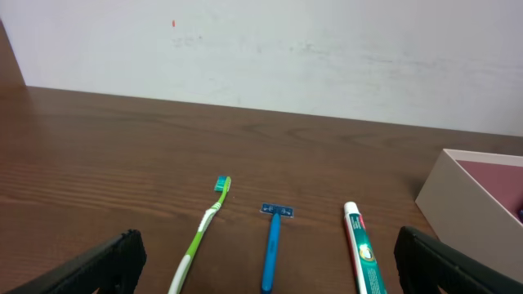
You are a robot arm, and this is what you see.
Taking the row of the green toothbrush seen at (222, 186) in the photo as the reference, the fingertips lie below it.
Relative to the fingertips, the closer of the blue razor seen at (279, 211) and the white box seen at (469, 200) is the blue razor.
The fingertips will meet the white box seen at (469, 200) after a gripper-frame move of 22.0 centimetres to the right, 10.2 centimetres down and 15.7 centimetres forward.
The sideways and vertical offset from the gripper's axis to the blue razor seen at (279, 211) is 1.9 centimetres to the right and 14.3 centimetres down.
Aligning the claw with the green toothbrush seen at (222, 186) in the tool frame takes 5.6 centimetres to the left and 13.4 centimetres down.
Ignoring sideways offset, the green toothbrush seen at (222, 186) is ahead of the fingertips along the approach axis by 23.1 centimetres.
